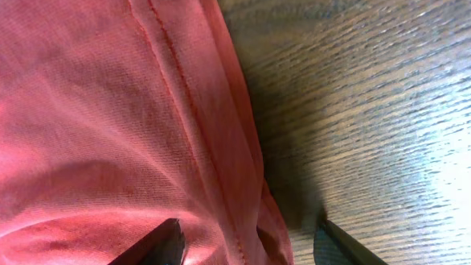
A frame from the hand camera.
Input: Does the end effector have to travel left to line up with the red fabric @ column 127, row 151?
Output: yes
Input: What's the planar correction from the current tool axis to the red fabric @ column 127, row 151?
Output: left: 0.045 m and up: 0.025 m
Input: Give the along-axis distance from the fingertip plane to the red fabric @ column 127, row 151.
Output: 0.015 m
